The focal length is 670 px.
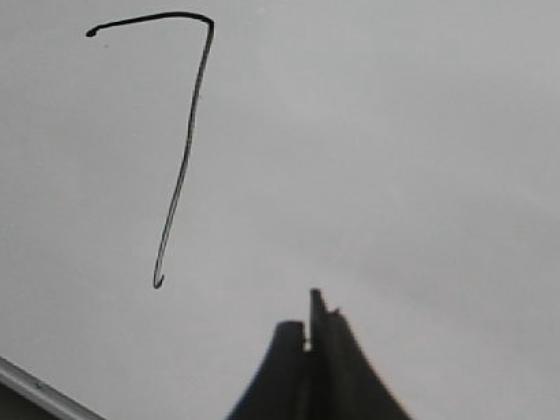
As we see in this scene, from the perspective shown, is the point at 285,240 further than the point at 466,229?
Yes

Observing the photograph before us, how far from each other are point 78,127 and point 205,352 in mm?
170

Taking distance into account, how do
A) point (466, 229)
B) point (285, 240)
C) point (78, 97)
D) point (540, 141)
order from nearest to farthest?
1. point (540, 141)
2. point (466, 229)
3. point (285, 240)
4. point (78, 97)

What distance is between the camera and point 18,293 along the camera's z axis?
499 millimetres

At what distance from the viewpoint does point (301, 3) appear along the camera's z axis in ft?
1.179

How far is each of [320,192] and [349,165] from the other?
0.024m

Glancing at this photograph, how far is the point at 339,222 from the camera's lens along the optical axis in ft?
1.215

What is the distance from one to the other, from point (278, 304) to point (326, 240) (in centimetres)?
5.2

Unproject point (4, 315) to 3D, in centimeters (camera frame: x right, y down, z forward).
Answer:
(-20.3, 7.8, 50.9)

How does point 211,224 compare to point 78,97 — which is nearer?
point 211,224

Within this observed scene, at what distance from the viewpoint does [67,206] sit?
1.528ft

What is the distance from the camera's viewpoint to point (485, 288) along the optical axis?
33.8cm

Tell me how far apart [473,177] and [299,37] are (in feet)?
0.397

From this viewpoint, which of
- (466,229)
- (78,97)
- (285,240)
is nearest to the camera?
(466,229)

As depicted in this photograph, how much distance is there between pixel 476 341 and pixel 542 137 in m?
0.109

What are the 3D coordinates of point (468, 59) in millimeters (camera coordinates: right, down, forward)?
(92, -73, 322)

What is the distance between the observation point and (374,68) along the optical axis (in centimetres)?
34.6

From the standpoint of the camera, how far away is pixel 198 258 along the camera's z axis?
16.59 inches

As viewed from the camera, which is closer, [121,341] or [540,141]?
[540,141]

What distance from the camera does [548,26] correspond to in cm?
30.4

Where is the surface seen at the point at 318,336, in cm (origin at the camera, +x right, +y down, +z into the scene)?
(0.6, 2.0, 10.6)

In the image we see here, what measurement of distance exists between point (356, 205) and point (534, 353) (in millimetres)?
116

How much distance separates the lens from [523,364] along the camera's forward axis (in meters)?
0.336
